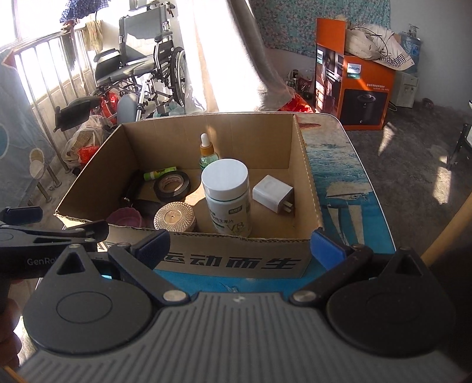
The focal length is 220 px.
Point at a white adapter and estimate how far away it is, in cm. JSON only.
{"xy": [271, 192], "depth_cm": 33.3}
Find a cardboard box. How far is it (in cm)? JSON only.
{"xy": [353, 89], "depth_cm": 118.7}
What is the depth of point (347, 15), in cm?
139.6
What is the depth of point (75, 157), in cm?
127.2
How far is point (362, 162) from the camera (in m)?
1.150
